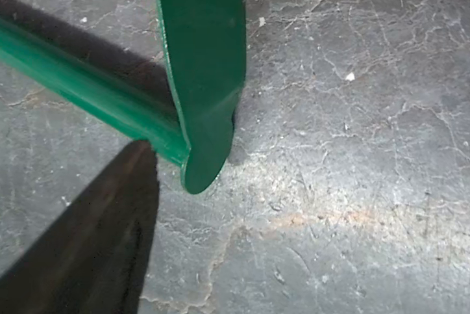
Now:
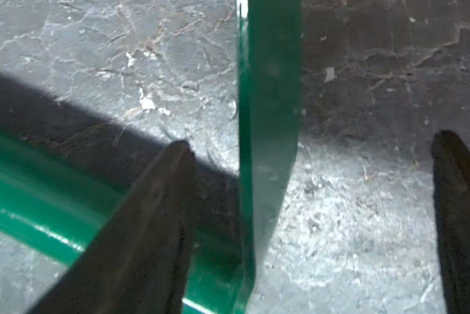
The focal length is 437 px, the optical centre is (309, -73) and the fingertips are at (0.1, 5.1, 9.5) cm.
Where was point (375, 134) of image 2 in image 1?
[289, 58]
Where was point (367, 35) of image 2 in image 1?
out of view
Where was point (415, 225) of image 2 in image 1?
[315, 116]
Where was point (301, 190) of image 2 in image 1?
[249, 96]
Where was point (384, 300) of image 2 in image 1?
[300, 165]
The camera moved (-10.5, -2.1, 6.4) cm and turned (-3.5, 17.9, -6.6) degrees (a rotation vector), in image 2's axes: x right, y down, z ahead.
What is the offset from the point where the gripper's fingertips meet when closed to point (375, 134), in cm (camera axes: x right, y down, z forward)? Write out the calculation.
In image 1: (289, 58)
Lens distortion: small
With the camera's turn undone = (289, 58) rotated by (3.5, -17.9, 6.6) degrees = (133, 26)
Parallax in x = 133 - 375 = -242 px
Pixels from centre = 133 - 309 = -176 px
Depth = (focal length · move right - pixels from centre · move ahead) / parallax = (437 · (-10.5) - (-176) · 6.4) / (-242) = (-4588.5 - (-1126.4)) / (-242) = -3462.1 / (-242) = 14.3 cm
Right of the camera ≈ 2.2 cm
Down from the camera ≈ 6.3 cm
From the fingertips = (right, down, depth) - fingertips = (2.2, 6.3, 14.3) - (0.1, 5.1, 9.5) = (2.1, 1.2, 4.8) cm
Would the fingertips close on that exact spot? no
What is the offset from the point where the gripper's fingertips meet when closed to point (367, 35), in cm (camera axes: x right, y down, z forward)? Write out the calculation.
In image 1: out of view, so can't triangulate
Depth ≈ 14.5 cm
Right of the camera ≈ 1.9 cm
Down from the camera ≈ 3.3 cm
From the fingertips = (right, down, depth) - fingertips = (1.9, 3.3, 14.5) - (0.1, 5.1, 9.5) = (1.8, -1.8, 5.0) cm
Would the fingertips close on that exact spot? no
